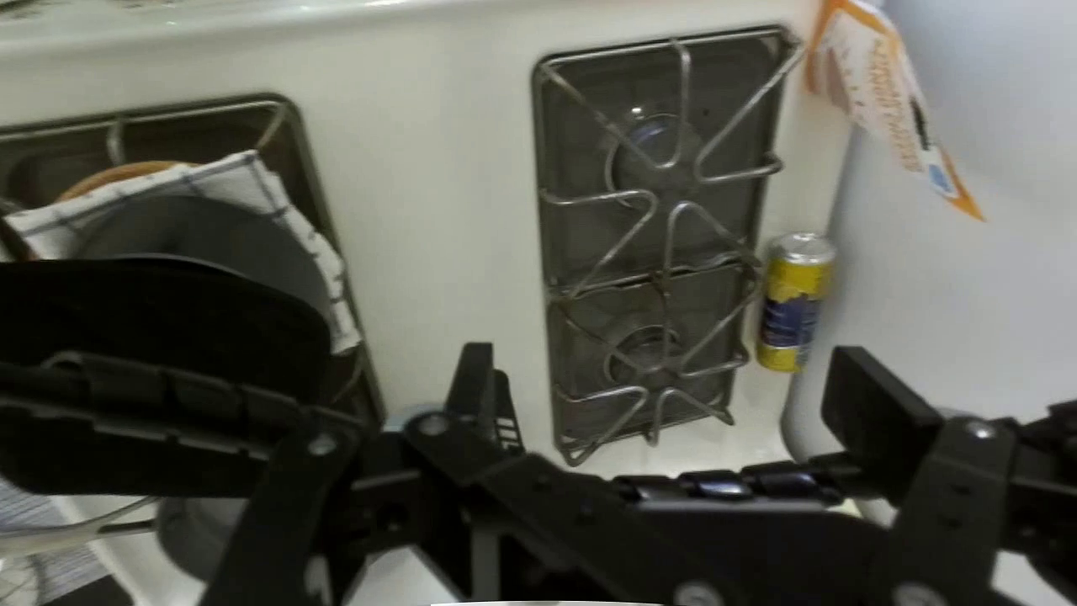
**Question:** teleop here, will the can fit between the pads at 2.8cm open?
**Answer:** no

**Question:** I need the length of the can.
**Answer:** approx. 14.9cm

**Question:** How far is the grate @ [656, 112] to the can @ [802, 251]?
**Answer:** approx. 20.4cm

